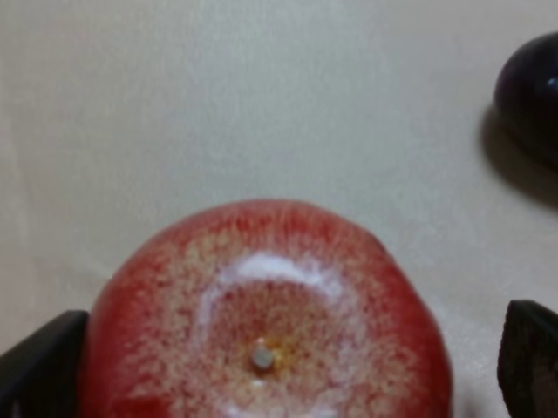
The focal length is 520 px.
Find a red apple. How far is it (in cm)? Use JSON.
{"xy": [262, 308], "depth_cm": 8.5}
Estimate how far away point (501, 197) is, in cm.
17.2
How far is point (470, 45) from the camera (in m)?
0.198
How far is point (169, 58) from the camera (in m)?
0.195
